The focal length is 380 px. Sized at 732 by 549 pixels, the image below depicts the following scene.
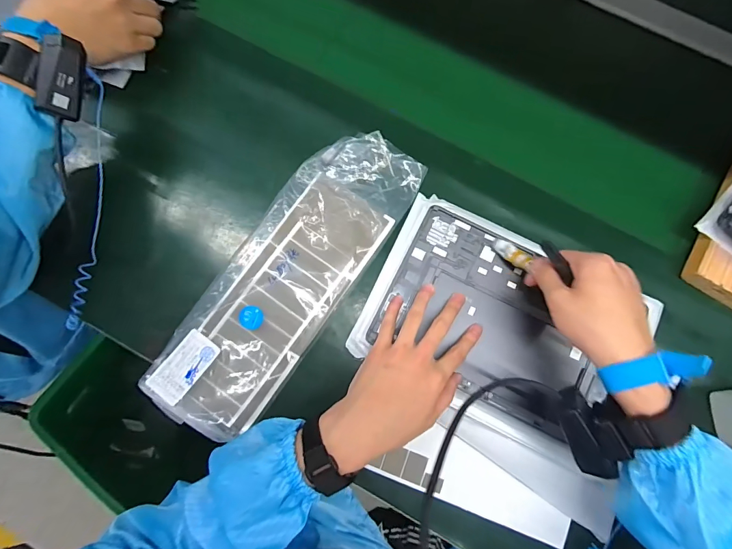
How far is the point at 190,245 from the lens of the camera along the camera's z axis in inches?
17.35

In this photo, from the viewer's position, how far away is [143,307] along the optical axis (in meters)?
0.426

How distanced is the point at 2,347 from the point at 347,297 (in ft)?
1.885

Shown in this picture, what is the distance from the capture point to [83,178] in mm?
432

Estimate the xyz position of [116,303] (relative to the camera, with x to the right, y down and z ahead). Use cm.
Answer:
(-27.3, 3.3, 42.6)

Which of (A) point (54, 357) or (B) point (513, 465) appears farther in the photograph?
(A) point (54, 357)

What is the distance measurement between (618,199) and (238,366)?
49.8 centimetres

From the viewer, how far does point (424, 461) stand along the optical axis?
0.391 metres

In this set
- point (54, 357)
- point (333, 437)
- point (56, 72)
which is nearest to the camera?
point (333, 437)

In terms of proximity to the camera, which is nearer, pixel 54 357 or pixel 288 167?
pixel 288 167

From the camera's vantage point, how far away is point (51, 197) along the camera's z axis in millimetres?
407

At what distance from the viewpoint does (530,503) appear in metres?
0.390

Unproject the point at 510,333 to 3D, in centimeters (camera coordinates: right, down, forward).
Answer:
(16.0, 6.6, 41.3)

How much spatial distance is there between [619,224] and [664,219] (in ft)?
0.166

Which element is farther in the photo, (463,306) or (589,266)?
(463,306)

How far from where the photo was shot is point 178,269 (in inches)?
17.22

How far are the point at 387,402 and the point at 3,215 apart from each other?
1.275ft

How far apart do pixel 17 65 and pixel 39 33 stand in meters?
0.036

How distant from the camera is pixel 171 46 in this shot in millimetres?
498

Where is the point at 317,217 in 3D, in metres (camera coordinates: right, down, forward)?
(-0.054, -0.064, 0.434)

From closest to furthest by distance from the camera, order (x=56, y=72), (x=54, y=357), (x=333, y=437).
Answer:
(x=333, y=437) → (x=56, y=72) → (x=54, y=357)

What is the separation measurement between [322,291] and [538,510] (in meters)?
0.322

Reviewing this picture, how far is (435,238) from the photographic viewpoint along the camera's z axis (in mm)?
418
